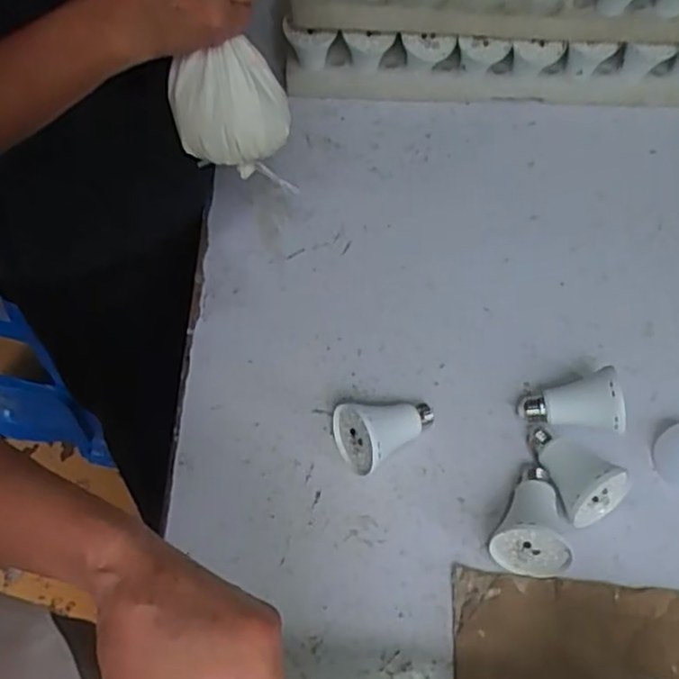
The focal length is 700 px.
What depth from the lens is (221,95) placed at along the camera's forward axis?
487mm

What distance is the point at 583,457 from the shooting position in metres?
0.634

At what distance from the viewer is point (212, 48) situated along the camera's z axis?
45.4cm

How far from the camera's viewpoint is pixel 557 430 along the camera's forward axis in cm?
66.5

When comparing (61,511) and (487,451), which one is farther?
(487,451)

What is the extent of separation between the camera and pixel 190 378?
696mm

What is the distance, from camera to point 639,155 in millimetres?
912

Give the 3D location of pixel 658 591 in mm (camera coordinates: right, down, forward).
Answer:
(274, 216, 603)

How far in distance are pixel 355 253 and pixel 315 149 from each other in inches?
6.72

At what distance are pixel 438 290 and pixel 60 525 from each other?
1.725 ft

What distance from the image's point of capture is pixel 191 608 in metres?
0.309

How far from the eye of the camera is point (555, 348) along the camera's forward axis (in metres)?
0.732

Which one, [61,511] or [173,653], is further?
[61,511]

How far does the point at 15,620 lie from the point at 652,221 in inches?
30.37

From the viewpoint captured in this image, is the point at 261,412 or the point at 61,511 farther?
the point at 261,412

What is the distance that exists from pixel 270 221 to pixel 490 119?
1.161 feet

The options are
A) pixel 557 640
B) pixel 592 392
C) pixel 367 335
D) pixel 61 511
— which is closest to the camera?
pixel 61 511

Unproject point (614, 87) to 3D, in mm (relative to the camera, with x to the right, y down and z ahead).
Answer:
(377, -345, 964)

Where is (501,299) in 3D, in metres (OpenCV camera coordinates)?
(0.175, -0.043, 0.761)

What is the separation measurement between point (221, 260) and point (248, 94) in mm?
308

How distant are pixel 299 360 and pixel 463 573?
25.7 centimetres

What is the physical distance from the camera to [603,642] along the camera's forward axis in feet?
1.900

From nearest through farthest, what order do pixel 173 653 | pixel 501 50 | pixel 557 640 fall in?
pixel 173 653, pixel 557 640, pixel 501 50
